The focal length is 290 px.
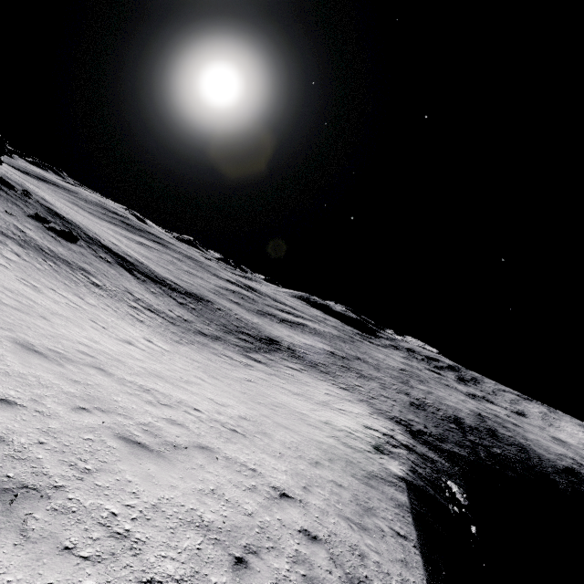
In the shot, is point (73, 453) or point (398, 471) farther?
point (398, 471)

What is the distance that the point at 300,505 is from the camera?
695cm

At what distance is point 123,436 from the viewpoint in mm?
5688

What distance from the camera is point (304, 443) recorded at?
39.5 ft

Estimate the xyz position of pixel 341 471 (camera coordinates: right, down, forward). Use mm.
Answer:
(1917, 6913, 11258)

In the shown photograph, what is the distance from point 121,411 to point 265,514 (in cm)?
384

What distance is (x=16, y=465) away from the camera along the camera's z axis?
3.69 metres

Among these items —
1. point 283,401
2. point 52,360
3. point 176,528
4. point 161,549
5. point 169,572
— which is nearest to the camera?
point 169,572

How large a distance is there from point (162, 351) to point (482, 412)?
7087 centimetres

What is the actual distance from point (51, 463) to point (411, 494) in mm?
15592

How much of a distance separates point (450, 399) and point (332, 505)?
65.0 meters

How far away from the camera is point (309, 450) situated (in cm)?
1155

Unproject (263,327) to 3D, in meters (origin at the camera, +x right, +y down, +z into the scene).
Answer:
(-5.03, 6.15, 51.09)

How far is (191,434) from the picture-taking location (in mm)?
7410

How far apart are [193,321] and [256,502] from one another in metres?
29.4

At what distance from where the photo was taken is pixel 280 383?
2558 cm

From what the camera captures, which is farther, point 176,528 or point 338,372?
point 338,372

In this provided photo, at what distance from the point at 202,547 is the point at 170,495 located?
3.36ft

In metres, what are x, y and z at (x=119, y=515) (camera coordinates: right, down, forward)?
(-2.26, 2.91, 3.81)

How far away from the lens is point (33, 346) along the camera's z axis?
7.59 meters

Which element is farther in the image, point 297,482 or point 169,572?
point 297,482

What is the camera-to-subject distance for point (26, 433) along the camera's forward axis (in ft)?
14.2

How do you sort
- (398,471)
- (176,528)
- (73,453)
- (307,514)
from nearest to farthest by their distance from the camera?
(176,528) → (73,453) → (307,514) → (398,471)
